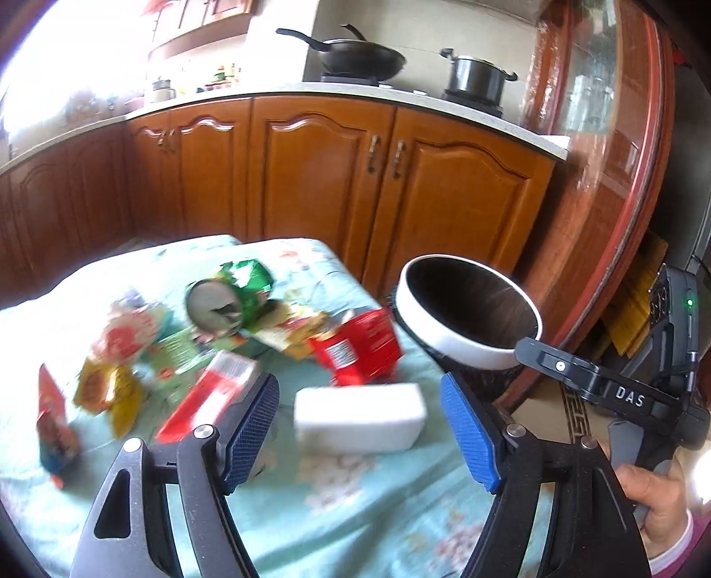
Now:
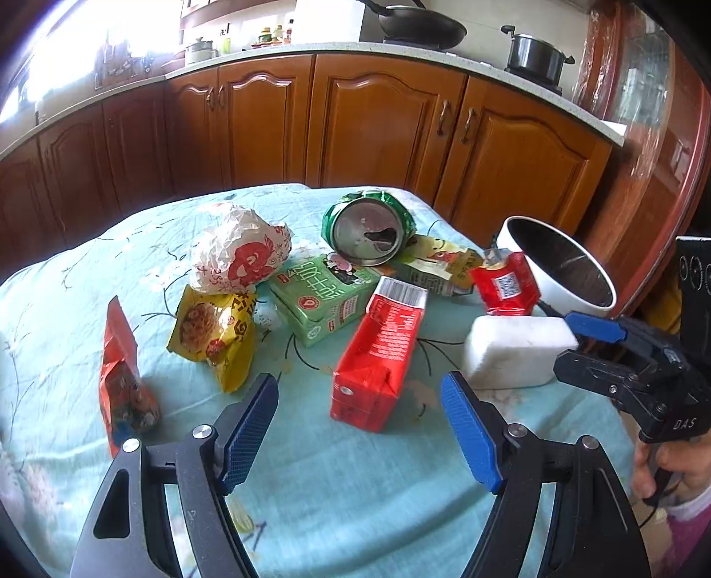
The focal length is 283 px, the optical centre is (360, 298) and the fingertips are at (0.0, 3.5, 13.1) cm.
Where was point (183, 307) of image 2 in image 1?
[84, 374]
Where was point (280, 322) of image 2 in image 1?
[159, 383]
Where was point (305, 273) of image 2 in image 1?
[171, 345]
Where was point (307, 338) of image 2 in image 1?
[170, 401]
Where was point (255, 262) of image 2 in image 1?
[122, 342]
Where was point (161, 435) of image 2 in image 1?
[79, 468]
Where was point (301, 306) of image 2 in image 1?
[161, 376]
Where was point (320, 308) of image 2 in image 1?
[175, 377]
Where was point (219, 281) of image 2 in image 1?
[103, 355]
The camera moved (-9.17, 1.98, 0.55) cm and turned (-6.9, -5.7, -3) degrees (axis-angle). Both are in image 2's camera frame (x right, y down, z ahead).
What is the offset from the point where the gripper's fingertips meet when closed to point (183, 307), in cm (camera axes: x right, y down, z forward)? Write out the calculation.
Match in image 1: (84, 374)
Lens distortion: too large to triangulate
Depth: about 15.8 cm
Right of the camera: about -11.5 cm
Down from the camera: about 0.5 cm
From the fingertips = (right, down, depth) - fingertips = (-11.5, 0.5, 15.8) - (0.0, 3.5, 13.1) = (-11.5, -3.0, 2.7) cm
Between the fingers? no
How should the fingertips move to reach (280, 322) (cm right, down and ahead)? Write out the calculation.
Match in image 1: (159, 383)
Lens distortion: too large to triangulate
Depth: about 21.1 cm
Right of the camera: about -6.2 cm
Down from the camera: about 1.8 cm
From the fingertips = (right, down, depth) - fingertips = (-6.2, 1.8, 21.1) - (0.0, 3.5, 13.1) = (-6.2, -1.7, 8.0) cm
Between the fingers? no
